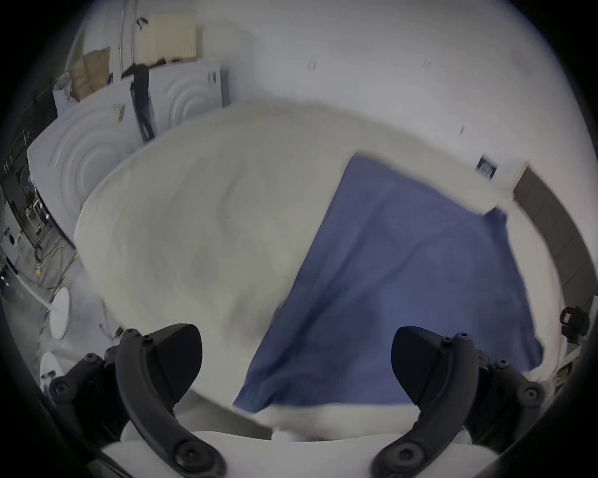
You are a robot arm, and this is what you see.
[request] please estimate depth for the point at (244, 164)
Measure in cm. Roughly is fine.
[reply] About 34 cm
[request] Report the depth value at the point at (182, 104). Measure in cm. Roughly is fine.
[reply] About 64 cm
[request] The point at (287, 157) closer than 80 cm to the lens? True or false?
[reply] True
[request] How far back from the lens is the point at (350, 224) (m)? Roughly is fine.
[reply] About 0.25 m
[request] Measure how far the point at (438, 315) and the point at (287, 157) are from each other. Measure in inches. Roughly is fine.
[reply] About 16 in
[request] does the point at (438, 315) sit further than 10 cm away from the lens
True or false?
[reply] True
